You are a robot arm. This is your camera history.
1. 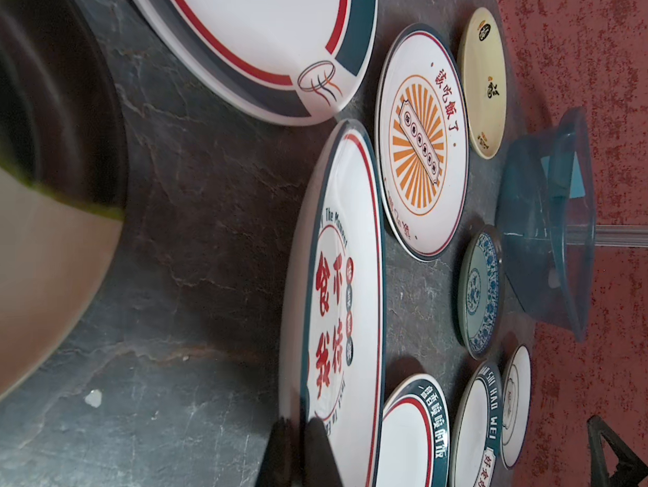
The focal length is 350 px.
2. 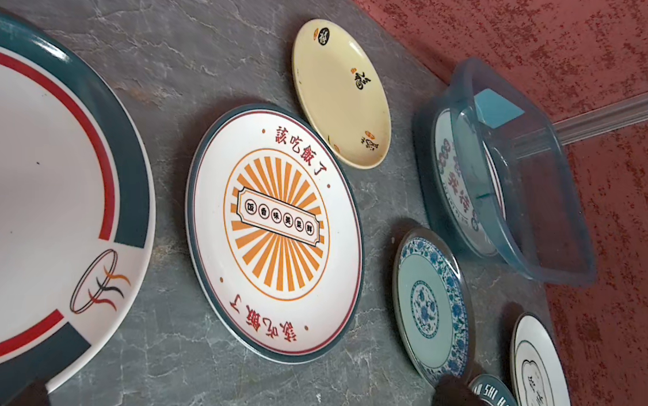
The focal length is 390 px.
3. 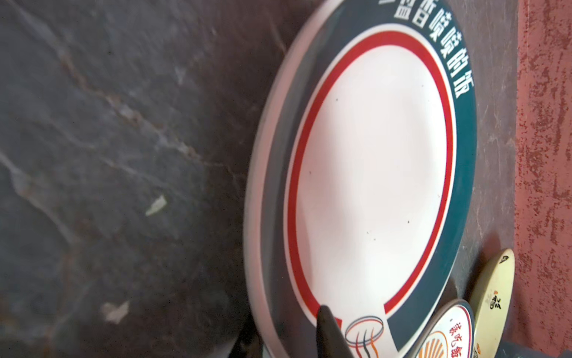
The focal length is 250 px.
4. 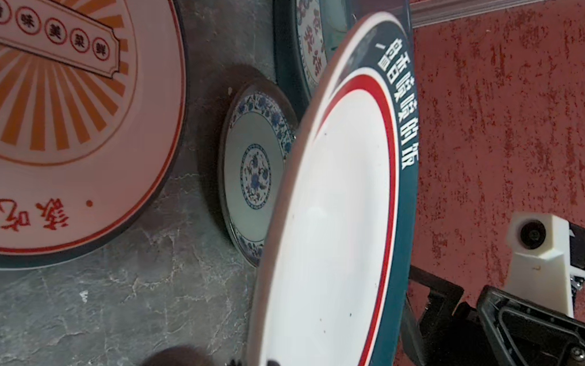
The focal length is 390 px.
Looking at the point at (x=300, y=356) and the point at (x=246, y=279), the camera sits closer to the point at (x=300, y=356).
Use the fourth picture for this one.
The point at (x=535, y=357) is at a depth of 25 cm.
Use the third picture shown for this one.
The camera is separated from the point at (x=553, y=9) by 26 cm.
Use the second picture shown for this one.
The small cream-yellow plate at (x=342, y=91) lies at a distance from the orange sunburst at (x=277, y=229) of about 19 cm.
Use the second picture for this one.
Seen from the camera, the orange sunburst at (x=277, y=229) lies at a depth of 30 cm.
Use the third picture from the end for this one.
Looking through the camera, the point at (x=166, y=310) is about 23 cm away.
